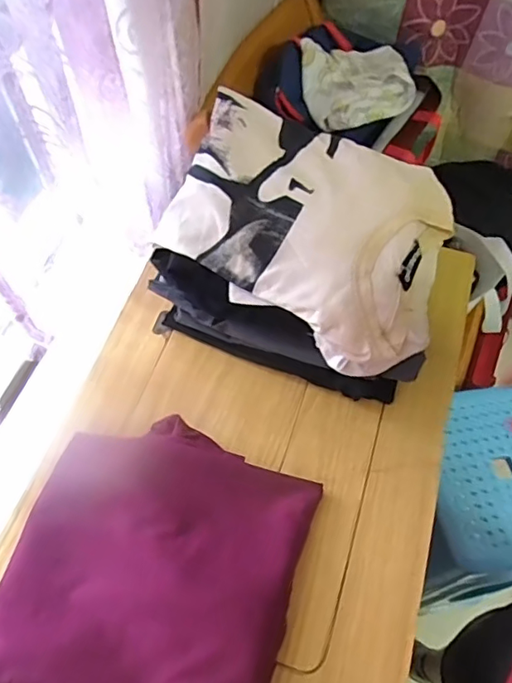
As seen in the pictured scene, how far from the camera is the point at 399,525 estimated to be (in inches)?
22.21

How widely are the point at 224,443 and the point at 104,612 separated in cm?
20.7

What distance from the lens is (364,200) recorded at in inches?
23.71

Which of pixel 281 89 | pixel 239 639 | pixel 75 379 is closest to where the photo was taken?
pixel 239 639

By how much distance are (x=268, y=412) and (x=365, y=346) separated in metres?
0.15

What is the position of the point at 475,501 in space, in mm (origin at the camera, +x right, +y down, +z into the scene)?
(343, 250, 832)

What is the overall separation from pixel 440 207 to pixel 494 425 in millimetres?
448

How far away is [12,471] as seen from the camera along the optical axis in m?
0.63

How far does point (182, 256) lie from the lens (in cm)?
57.2

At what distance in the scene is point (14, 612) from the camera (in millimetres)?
498

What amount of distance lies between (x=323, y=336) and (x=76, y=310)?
1.084ft

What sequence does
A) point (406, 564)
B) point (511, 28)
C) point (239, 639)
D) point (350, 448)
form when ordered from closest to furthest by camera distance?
point (239, 639) < point (406, 564) < point (350, 448) < point (511, 28)

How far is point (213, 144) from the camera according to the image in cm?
62.2

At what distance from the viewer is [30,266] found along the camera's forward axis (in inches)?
23.92

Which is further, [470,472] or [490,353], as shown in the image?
[490,353]

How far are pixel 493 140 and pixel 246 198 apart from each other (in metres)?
0.76

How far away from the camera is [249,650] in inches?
18.99

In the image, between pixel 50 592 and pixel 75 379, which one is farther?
pixel 75 379

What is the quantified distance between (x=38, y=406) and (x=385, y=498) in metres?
0.43

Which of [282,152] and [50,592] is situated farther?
[282,152]

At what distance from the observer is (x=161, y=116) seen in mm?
664

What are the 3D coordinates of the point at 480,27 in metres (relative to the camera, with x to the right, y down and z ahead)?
(0.390, -0.546, 0.928)

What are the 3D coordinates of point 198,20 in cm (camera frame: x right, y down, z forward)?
(-7.4, -41.1, 68.2)
